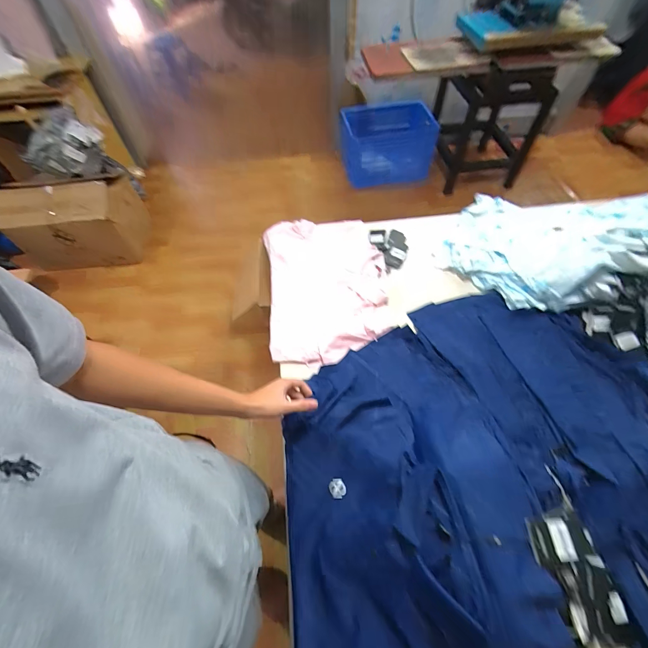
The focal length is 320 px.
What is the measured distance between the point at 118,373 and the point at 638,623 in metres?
0.865

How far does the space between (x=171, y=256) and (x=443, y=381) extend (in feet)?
6.212

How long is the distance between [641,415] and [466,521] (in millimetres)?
515

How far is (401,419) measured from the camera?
584 millimetres

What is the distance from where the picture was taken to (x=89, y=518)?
0.766 feet

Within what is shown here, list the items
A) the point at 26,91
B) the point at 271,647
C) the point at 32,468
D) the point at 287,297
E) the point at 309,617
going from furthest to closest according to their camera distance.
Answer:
the point at 26,91
the point at 271,647
the point at 287,297
the point at 309,617
the point at 32,468

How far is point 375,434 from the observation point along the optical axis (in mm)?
573

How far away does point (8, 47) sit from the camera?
1.756 metres

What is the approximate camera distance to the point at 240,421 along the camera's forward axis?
4.796ft

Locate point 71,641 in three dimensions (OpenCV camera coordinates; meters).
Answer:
(-0.163, 0.205, 0.206)

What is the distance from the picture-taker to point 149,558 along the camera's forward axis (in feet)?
0.904

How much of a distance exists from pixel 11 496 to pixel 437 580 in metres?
0.454

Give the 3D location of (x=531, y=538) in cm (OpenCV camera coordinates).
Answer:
(27.1, 28.1, 41.7)

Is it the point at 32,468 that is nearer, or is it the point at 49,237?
the point at 32,468

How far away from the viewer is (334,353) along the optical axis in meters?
0.778

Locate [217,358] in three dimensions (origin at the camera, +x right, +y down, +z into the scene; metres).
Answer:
(-0.568, 0.182, 1.707)

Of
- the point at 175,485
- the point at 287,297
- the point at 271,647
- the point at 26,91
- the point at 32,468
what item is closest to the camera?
the point at 32,468

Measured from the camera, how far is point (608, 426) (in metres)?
0.639

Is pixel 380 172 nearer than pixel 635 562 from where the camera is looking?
No

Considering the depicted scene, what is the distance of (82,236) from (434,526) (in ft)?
7.093

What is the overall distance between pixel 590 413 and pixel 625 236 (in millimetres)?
406

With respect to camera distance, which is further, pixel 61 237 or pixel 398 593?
pixel 61 237

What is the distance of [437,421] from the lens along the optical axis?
56.1cm
